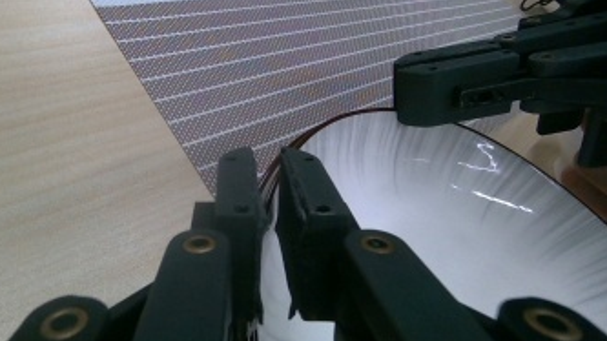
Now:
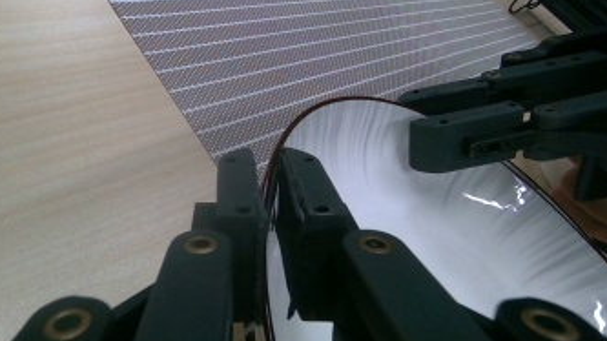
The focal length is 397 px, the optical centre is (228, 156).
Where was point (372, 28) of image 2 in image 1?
[375, 28]
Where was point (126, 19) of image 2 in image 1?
[111, 24]
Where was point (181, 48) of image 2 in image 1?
[169, 54]
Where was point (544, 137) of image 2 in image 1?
moved
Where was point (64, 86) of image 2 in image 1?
[40, 98]
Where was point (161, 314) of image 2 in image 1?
on the gripper
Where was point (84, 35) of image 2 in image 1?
[65, 42]
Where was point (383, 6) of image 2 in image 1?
[387, 5]
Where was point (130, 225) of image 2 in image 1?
[106, 248]
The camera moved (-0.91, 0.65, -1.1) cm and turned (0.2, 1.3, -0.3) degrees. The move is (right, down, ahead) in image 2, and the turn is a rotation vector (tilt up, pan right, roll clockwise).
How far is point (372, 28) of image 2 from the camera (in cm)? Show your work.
Same point in image 1: (375, 28)
Lens distortion: small
Without the rotation = (375, 28) rotated by (-0.2, -1.3, 0.3) degrees = (365, 31)
Shift in x = 365 - 372 = -7 px, too small to triangulate
Depth: about 30.7 cm
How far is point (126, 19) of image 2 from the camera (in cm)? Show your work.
Same point in image 1: (111, 24)
Lens distortion: small
Without the rotation = (111, 24) rotated by (-0.2, -1.3, 0.3) degrees = (102, 24)
Shift in x = 102 - 126 = -24 px
Pixels from centre = 102 - 228 = -126 px
Depth = (focal length * move right - pixels from centre * move ahead) / shift = (397 * (-0.91) - (-126) * (-1.1)) / (-24) = (-361.27 - 138.6) / (-24) = -499.87 / (-24) = 20.8 cm
